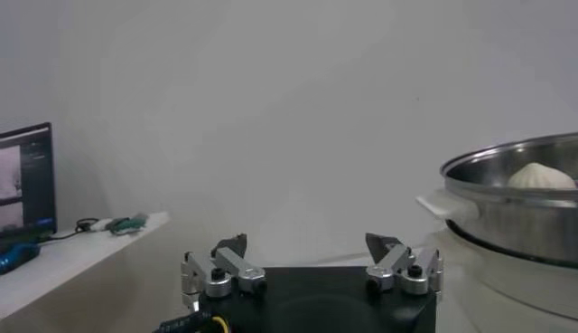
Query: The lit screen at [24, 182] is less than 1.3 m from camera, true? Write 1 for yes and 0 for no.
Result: 1
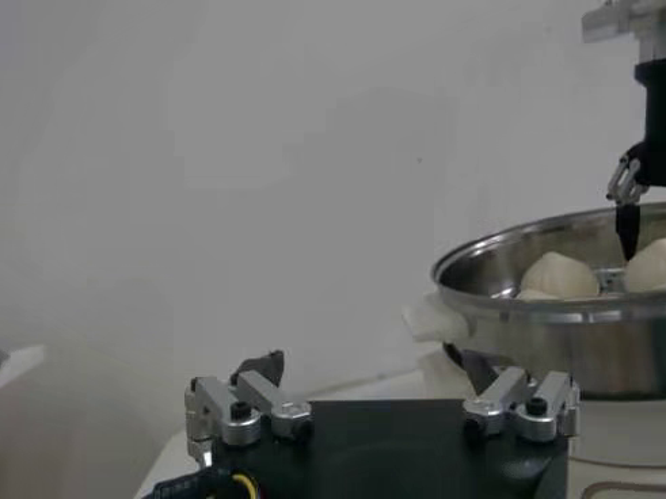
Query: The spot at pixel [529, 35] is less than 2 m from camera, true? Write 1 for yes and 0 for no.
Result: 1
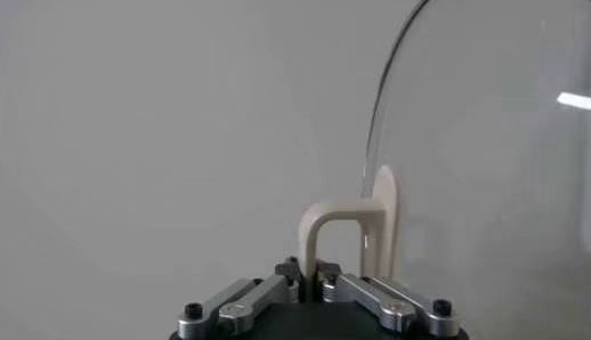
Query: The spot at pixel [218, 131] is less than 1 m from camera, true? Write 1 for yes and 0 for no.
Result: 1
